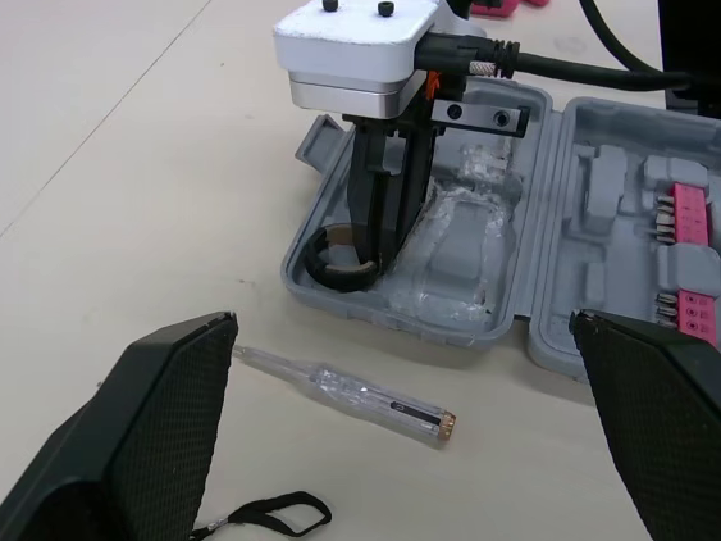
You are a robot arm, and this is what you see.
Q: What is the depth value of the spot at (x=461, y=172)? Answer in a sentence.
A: Measured from the camera, the spot at (x=461, y=172) is 0.308 meters away.
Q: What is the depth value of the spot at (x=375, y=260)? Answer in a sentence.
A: Measured from the camera, the spot at (x=375, y=260) is 0.262 meters away.
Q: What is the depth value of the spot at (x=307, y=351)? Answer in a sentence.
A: Measured from the camera, the spot at (x=307, y=351) is 0.259 meters away.
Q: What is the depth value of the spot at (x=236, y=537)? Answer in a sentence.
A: Measured from the camera, the spot at (x=236, y=537) is 0.210 meters away.
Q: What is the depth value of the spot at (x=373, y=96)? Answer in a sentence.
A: Measured from the camera, the spot at (x=373, y=96) is 0.168 meters away.
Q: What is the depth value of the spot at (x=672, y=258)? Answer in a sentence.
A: Measured from the camera, the spot at (x=672, y=258) is 0.255 meters away.
